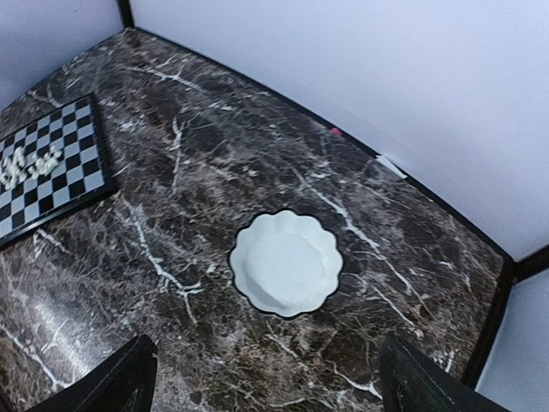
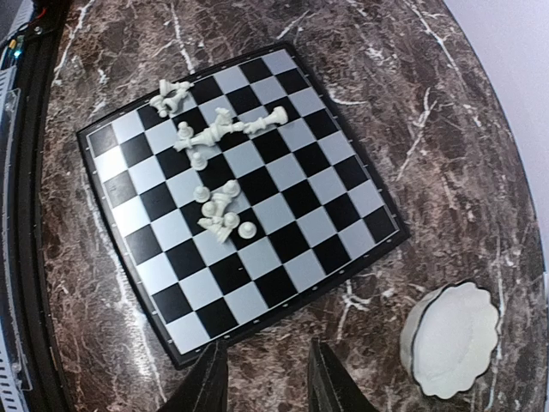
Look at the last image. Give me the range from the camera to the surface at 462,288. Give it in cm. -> 26.9
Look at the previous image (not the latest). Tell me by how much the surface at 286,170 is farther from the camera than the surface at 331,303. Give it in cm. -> 10.1
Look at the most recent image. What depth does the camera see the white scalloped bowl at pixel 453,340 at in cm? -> 28.5
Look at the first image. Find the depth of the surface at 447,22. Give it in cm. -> 28.0
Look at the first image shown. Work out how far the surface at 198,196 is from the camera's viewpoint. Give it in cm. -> 43.4
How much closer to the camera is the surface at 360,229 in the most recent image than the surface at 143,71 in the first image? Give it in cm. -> 29.5
